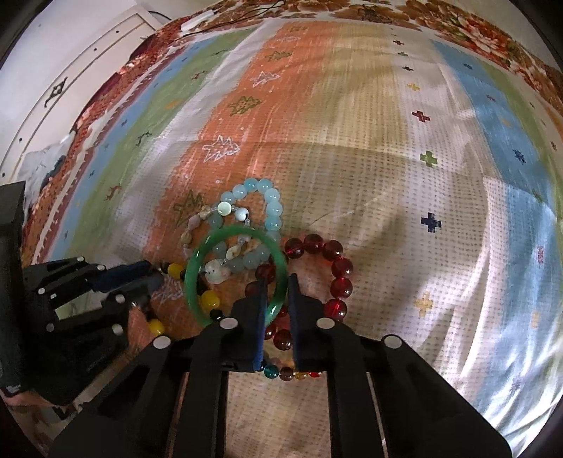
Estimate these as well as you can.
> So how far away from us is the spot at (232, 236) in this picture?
Close to 0.156 m.
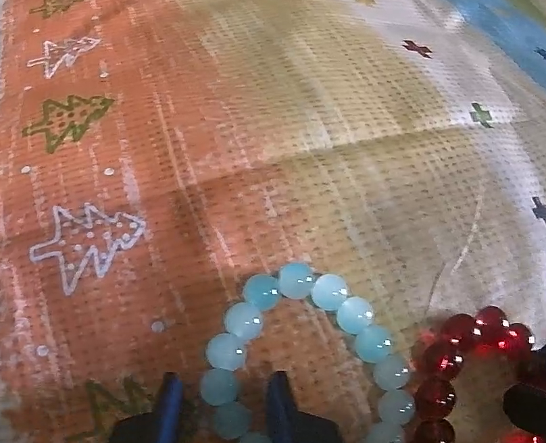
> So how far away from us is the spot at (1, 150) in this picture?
Close to 0.154 m.
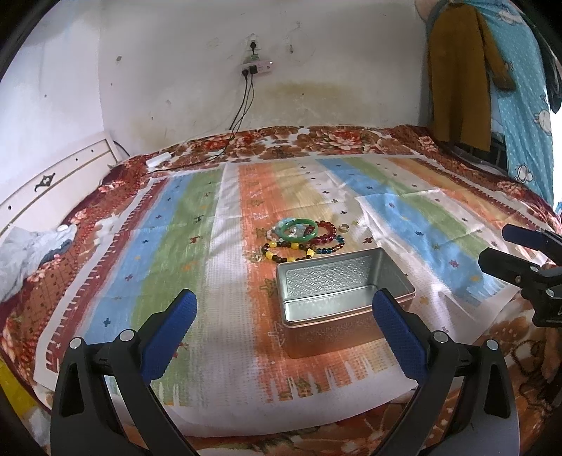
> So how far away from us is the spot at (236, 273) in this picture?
Close to 0.335 m.
